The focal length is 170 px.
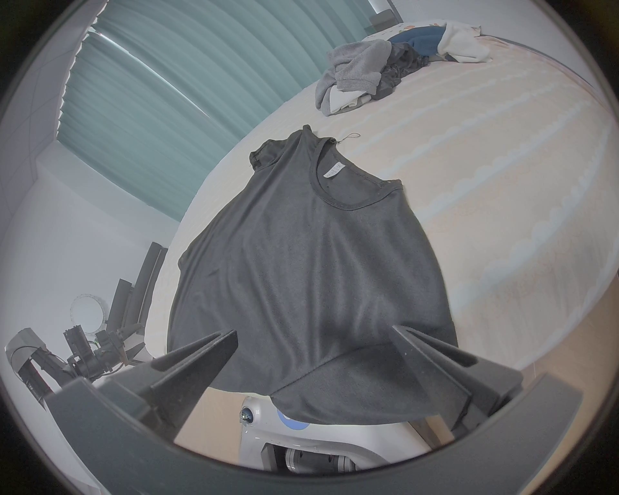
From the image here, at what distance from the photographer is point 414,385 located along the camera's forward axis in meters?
0.083

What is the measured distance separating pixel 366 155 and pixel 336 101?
221 millimetres

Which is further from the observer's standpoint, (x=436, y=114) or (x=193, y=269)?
(x=193, y=269)

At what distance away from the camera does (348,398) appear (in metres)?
0.104

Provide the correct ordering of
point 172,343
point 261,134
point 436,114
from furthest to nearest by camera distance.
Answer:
point 261,134
point 172,343
point 436,114

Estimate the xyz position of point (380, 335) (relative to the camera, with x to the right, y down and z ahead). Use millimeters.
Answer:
(52, 64, 108)

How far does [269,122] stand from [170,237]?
7.349 feet

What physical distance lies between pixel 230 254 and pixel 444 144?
36.8 cm

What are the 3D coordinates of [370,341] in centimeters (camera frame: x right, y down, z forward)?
(4.6, 6.9, 11.0)

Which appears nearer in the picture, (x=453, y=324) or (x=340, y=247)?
(x=453, y=324)

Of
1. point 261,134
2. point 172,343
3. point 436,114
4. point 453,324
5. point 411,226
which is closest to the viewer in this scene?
point 453,324

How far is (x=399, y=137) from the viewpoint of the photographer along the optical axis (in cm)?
18.5

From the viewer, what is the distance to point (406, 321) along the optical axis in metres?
0.104

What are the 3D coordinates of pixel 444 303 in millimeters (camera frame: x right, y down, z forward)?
(96, 39, 94)

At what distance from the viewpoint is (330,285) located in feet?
0.504

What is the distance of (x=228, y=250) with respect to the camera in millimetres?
306

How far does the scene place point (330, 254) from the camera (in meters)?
0.169

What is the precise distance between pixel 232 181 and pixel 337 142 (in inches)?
17.51

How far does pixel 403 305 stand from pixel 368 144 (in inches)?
8.76

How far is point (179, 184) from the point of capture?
1.659 meters

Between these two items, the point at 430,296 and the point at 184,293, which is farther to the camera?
the point at 184,293

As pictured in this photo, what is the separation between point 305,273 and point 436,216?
0.139 m

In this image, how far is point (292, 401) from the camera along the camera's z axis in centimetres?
12.6
